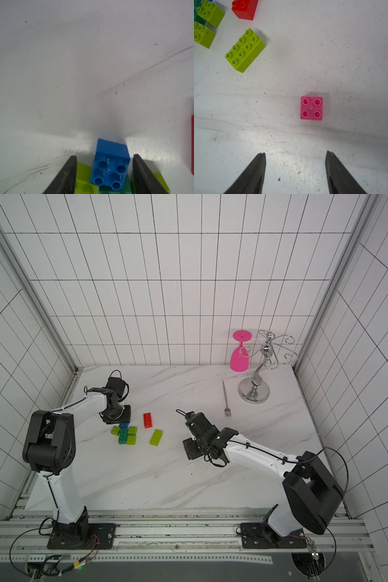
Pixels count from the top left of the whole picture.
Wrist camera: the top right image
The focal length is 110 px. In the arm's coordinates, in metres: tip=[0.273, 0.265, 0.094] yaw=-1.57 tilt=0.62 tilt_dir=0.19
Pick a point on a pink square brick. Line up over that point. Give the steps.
Pink square brick: pixel (311, 108)
Spot straight below the gripper: (302, 138)
Error right in the image ≈ 0.015 m
Error up in the image ≈ 0.044 m
Image right, in the arm's axes = (cos(yaw), sin(yaw)) = (cos(-1.57), sin(-1.57)) = (0.001, -1.000)
Image up, in the arm's axes = (-sin(yaw), cos(yaw)) = (1.000, 0.001)
Move = error right * image right + error up * image up = 0.015 * (0.001, -1.000) + 0.044 * (1.000, 0.001) = (0.044, -0.015) m
Target = tip + move = (0.273, 0.265) + (0.044, -0.015) = (0.317, 0.250) m
Distance to move = sqrt(0.044^2 + (-0.015)^2) = 0.046 m
Lined up already (within 0.02 m)? 0.046 >= 0.02, so no
